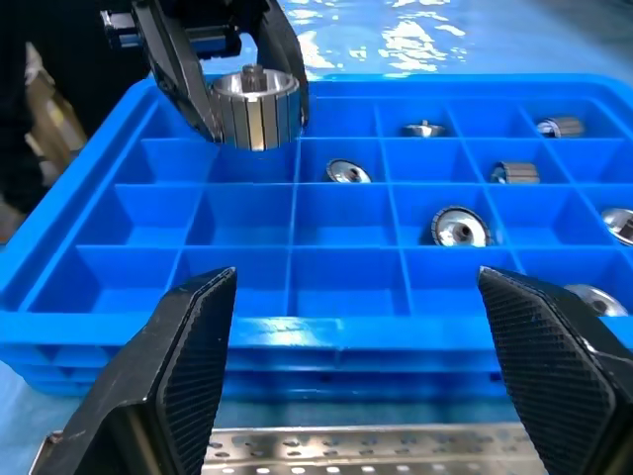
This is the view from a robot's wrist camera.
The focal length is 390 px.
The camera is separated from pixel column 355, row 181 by 241 mm.
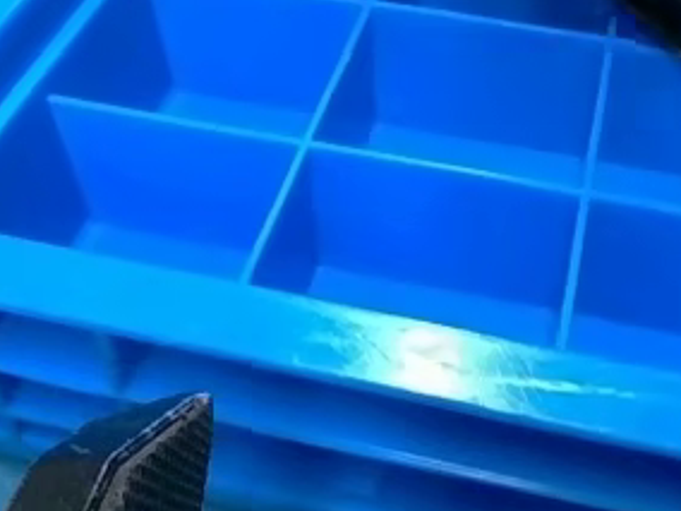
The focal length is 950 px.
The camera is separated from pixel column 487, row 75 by 218 mm.
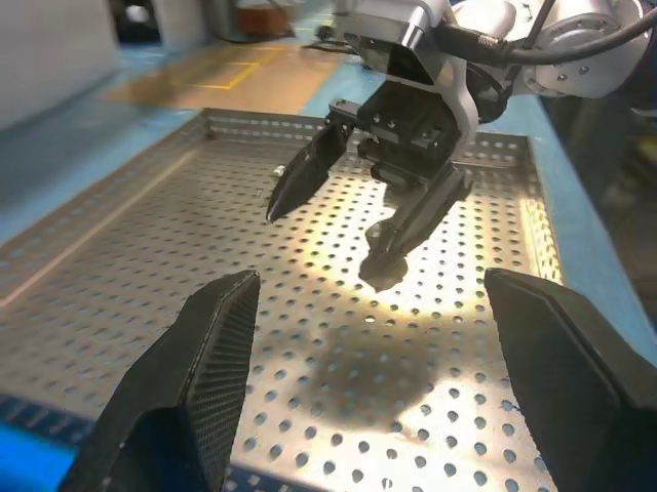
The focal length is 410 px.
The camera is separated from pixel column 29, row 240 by 314 mm.
